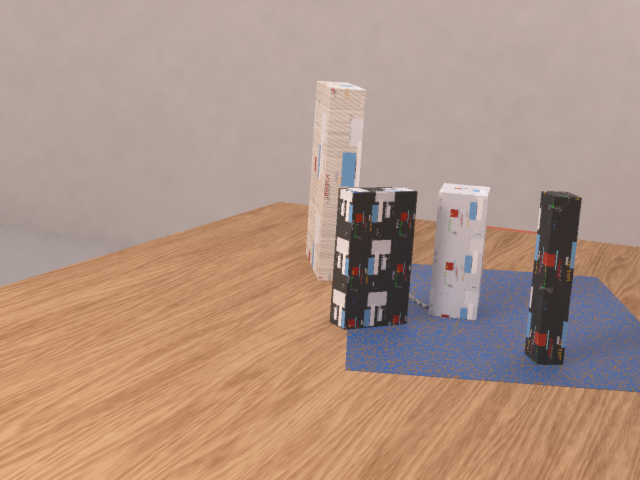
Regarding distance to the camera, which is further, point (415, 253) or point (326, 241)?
point (415, 253)

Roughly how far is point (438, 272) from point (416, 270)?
0.295 m

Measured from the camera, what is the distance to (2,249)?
5.601 metres

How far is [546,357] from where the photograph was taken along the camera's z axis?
127.5cm

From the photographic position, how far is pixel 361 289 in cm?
137.1

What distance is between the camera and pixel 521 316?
149.8 centimetres

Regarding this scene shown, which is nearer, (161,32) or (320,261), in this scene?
(320,261)

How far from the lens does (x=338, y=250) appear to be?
4.505ft

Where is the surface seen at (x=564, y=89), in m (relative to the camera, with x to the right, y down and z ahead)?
(1.049, -0.646, 4.618)

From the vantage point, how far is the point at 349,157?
5.241 ft

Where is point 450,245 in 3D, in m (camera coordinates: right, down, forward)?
(0.175, 0.007, 1.447)

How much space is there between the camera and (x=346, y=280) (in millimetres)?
1359

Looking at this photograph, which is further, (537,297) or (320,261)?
(320,261)

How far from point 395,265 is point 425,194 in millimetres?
3627

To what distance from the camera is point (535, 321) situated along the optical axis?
4.209ft

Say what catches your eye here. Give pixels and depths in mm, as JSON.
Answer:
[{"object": "box", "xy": [458, 251], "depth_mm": 1447}]

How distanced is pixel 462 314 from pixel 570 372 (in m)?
0.235

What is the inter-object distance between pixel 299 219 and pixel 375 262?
798 mm
